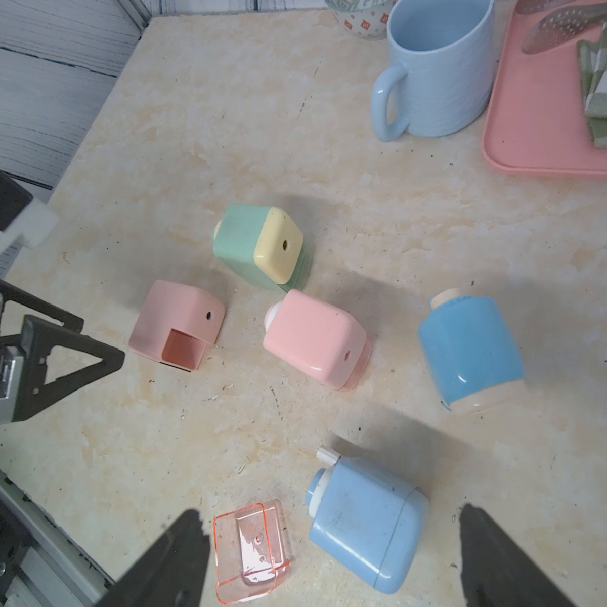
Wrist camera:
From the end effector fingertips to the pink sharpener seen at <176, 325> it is 11 in.
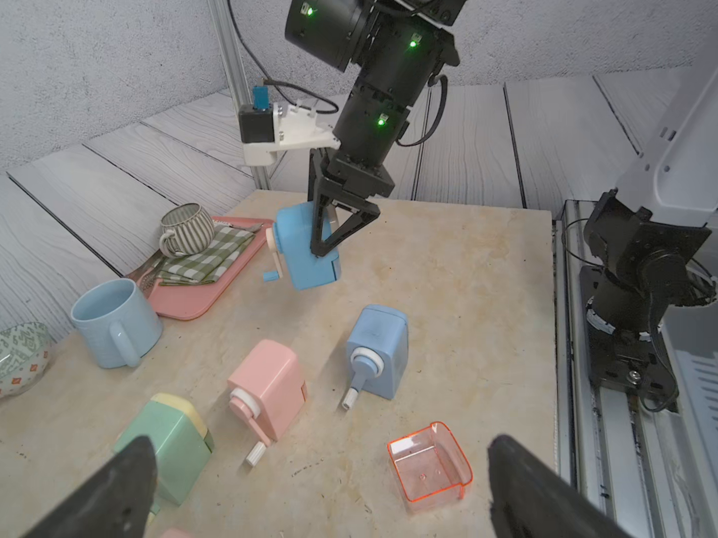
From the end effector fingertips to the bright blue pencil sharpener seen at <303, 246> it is 11 in.
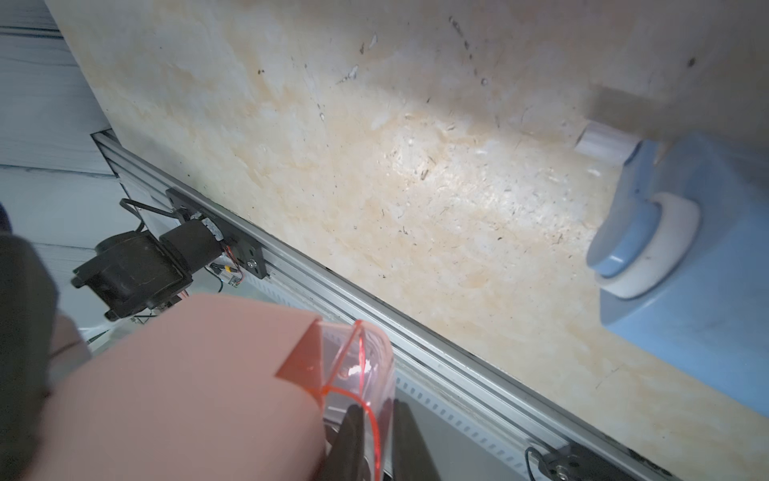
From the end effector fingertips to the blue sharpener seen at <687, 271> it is 4 in.
